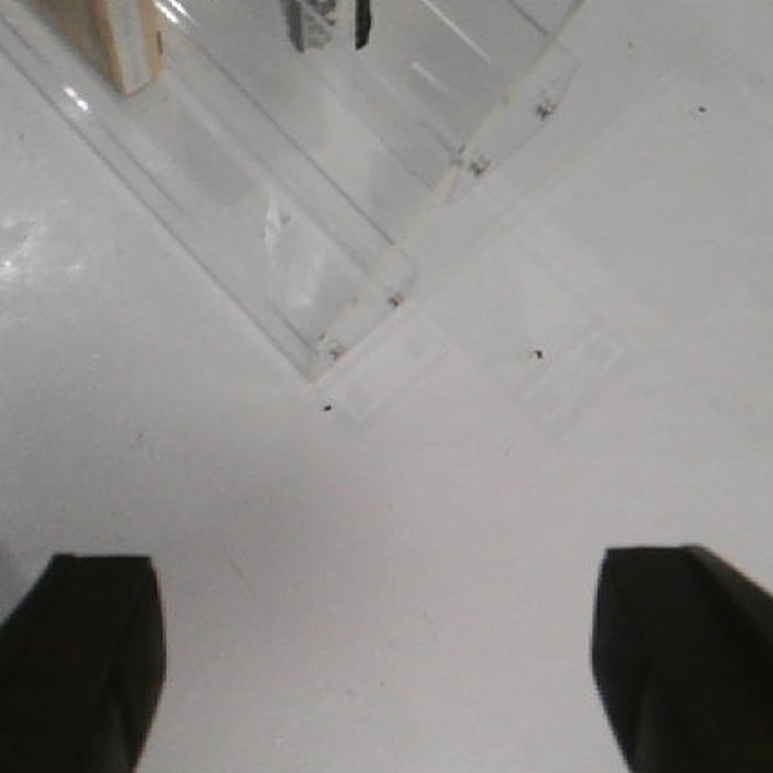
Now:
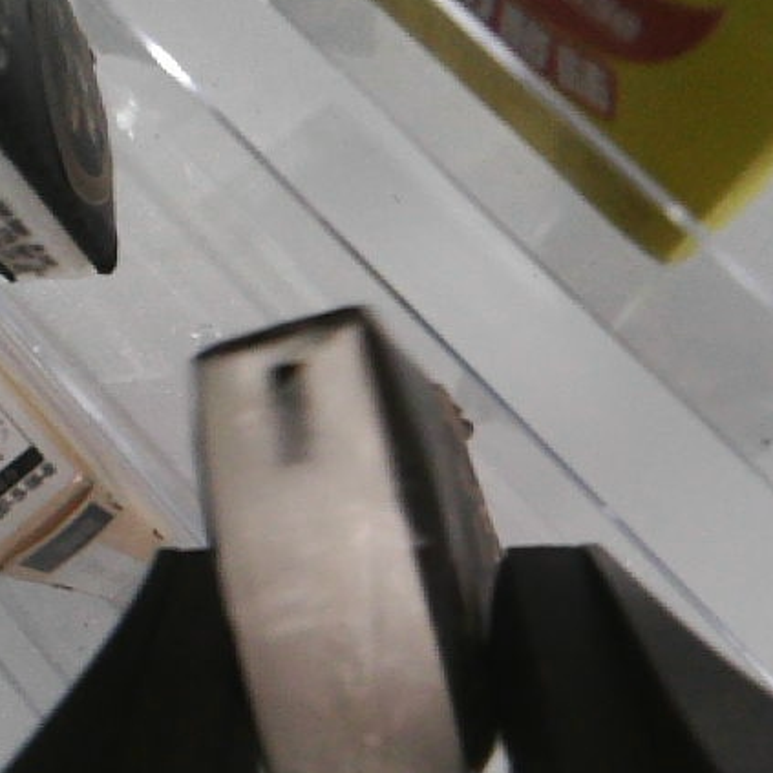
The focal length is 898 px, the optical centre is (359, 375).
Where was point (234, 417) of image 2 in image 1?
out of view
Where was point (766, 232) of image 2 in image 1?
out of view
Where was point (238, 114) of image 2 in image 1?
out of view
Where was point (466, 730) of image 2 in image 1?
out of view
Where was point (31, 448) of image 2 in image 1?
out of view
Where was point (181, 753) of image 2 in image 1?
out of view
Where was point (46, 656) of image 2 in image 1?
[84, 142]
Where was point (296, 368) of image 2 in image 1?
out of view
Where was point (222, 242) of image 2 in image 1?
out of view
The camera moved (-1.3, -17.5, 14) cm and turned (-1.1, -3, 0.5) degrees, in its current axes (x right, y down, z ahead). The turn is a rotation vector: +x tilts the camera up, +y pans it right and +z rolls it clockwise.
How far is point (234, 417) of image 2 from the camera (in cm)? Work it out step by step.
Same point in image 1: out of view, so can't triangulate
Depth: about 9.7 cm
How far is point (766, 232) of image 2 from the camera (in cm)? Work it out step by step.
Same point in image 1: out of view, so can't triangulate
Depth: about 28.2 cm
